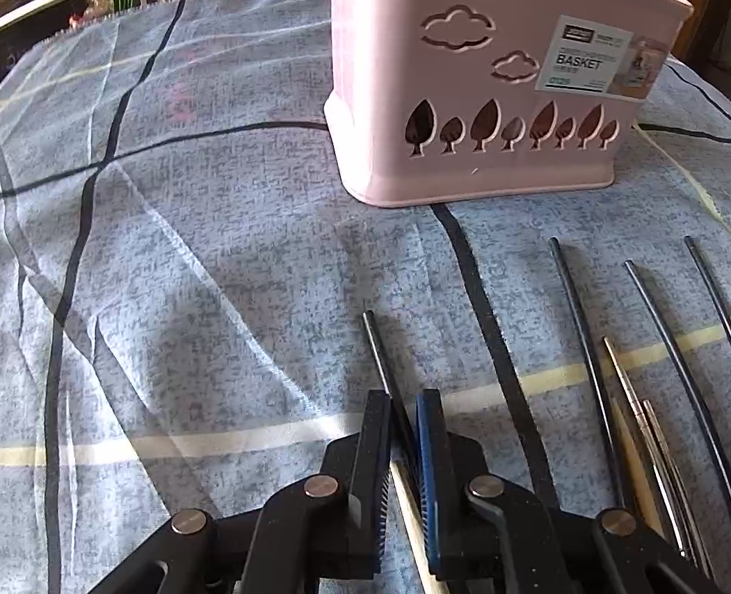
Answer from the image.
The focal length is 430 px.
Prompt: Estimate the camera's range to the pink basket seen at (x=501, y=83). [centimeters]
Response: 14.1 cm

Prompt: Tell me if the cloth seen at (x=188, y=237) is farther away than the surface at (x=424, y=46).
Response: Yes

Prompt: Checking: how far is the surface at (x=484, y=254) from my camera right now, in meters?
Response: 0.162 m

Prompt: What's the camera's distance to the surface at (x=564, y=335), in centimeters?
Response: 14.3 cm

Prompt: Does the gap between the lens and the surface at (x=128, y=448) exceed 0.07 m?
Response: Yes

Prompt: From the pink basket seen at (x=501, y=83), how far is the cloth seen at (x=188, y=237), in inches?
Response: 5.4 in

